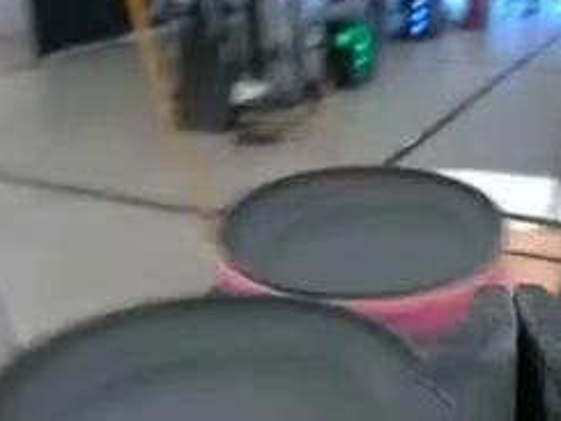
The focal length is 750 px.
Relative to pixel (17, 419), how far back does pixel (54, 12) sit?
[A] 43.1 inches
[B] 93.4 inches
[C] 202.4 inches
[D] 19.9 inches
[C] 202.4 inches
Camera distance of pixel (463, 263)?
[A] 10.3 inches
[B] 18.7 inches
[B] 18.7 inches
Depth comparison between pixel (366, 291) and pixel (113, 387): which is farther?
[A] pixel (366, 291)
[B] pixel (113, 387)
[A] pixel (366, 291)
So how far away from us is pixel (109, 254) in this picture?
[A] 57.2 inches
[B] 113.2 inches
[B] 113.2 inches
How far into the scene is pixel (102, 341), counting from the camera?
[A] 22.6 inches
[B] 11.1 inches
[C] 32.4 inches
[D] 15.8 inches
[D] 15.8 inches
